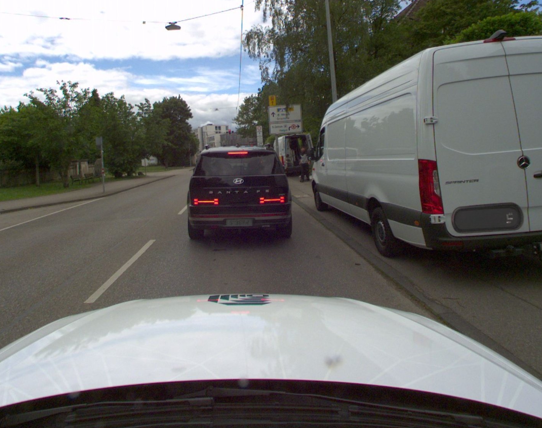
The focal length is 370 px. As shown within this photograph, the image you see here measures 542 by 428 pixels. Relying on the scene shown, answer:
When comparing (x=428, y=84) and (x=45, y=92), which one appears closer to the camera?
(x=428, y=84)

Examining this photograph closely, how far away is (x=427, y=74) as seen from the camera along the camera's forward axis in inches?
160

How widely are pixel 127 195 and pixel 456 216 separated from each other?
16.4 metres

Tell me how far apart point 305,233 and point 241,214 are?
167cm

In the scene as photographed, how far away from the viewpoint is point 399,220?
4.85 meters

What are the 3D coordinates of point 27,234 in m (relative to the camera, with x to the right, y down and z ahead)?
(-5.60, 0.47, 8.21)

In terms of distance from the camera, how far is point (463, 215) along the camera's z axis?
4.19m

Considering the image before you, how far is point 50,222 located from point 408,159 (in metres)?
9.45

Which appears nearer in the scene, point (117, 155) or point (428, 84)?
point (428, 84)

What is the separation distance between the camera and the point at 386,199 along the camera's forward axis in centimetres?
524

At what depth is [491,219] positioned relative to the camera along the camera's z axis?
421cm

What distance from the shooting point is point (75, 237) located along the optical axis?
7.46 metres

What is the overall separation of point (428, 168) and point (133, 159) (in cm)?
3170

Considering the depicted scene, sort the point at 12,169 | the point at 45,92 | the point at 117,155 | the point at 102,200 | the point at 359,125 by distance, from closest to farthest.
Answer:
1. the point at 359,125
2. the point at 102,200
3. the point at 45,92
4. the point at 12,169
5. the point at 117,155

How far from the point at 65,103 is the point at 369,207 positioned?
20.6 m

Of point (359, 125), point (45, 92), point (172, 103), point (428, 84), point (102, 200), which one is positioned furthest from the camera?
point (172, 103)

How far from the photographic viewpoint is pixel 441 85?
13.4ft

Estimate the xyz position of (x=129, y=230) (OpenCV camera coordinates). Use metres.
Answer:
(-3.00, 0.34, 7.73)

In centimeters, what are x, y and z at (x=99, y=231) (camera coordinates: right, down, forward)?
(-367, 37, 779)

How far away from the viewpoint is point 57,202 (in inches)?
597

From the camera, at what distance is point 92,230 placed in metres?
7.98

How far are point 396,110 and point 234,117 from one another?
58949 millimetres
